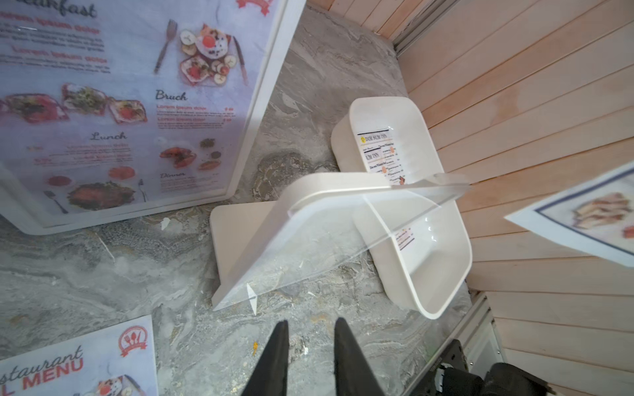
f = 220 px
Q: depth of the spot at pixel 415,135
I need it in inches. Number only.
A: 19.1
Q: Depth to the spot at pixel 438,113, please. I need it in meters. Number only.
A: 0.635
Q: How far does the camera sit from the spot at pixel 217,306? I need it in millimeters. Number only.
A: 221
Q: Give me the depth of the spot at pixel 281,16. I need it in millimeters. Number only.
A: 124
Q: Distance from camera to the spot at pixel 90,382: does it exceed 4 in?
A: Yep
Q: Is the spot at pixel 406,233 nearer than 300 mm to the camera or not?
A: Nope
